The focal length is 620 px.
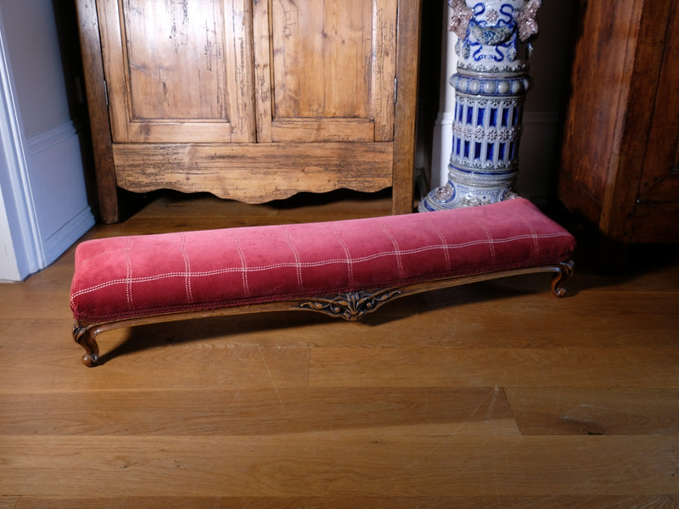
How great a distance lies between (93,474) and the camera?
48.0 inches

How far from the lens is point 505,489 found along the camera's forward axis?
1.17m

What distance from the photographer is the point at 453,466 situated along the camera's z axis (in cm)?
124

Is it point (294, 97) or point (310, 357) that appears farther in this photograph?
point (294, 97)

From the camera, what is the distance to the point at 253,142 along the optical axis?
247 centimetres

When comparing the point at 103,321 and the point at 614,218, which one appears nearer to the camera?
the point at 103,321

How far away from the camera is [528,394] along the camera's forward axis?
1461mm

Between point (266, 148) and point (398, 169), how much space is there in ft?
1.76

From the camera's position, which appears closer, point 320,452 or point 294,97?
point 320,452

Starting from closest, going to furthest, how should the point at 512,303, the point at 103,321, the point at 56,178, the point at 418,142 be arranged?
1. the point at 103,321
2. the point at 512,303
3. the point at 56,178
4. the point at 418,142

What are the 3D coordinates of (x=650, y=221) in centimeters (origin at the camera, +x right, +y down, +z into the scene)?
(102, -11, 204)

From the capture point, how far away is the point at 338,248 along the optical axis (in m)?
1.70

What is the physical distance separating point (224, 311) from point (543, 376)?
831 millimetres

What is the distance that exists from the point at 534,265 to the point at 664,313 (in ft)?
1.34

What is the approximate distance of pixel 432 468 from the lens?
1.23m

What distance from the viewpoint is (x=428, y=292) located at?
2.01m

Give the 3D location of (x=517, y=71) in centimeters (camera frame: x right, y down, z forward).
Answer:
(64, -66, 222)

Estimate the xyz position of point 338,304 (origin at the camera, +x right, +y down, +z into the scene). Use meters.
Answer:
(0.00, 0.14, 1.71)

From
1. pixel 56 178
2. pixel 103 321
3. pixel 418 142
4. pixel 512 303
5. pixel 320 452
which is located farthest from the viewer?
pixel 418 142

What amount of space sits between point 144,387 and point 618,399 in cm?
113

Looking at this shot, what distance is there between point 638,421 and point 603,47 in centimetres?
135

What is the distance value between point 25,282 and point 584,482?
5.85 feet

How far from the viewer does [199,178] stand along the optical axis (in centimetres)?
252
